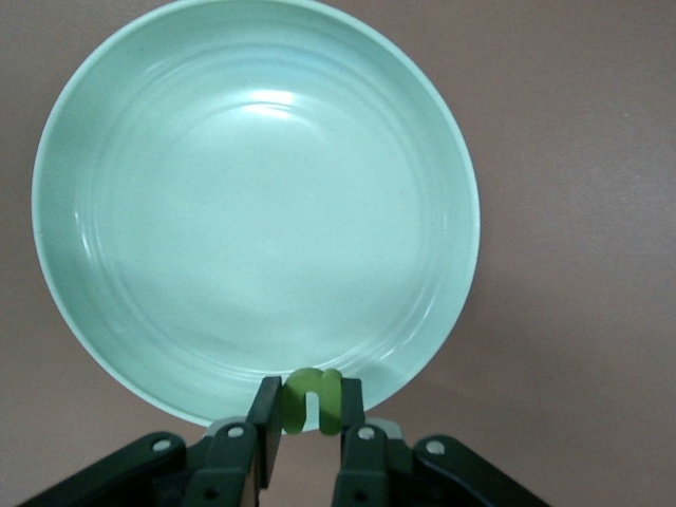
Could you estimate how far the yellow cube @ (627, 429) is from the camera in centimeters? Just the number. not in frame
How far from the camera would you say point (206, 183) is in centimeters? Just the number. 19.8
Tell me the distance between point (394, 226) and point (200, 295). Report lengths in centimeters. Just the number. 10.5
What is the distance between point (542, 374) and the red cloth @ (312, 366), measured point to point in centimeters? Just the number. no red cloth in view
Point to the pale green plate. (254, 201)
